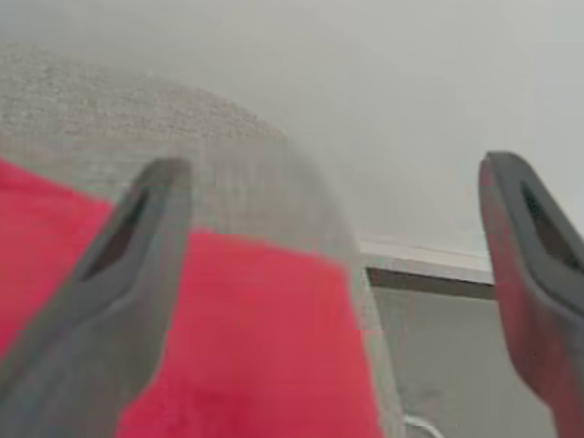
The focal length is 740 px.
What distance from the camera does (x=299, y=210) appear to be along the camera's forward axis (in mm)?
309

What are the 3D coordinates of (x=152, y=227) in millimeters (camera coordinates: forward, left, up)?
(96, 17, -1)

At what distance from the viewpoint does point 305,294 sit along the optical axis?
244 mm

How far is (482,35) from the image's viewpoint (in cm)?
43.2

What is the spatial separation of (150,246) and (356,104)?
0.387m

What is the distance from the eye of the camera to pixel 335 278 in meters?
0.260

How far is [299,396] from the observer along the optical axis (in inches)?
8.32

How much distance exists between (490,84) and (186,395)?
337 mm

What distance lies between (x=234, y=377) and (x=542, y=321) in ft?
0.445

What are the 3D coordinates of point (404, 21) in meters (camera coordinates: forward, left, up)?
(0.417, -0.066, 0.116)

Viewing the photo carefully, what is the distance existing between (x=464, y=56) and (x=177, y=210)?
375mm

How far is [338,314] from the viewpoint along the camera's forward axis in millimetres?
246

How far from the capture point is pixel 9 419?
0.234 feet

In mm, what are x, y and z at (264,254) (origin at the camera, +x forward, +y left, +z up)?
(251, 9, -12)

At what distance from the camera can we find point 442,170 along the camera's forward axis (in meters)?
0.530

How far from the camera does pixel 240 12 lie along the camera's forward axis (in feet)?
1.318
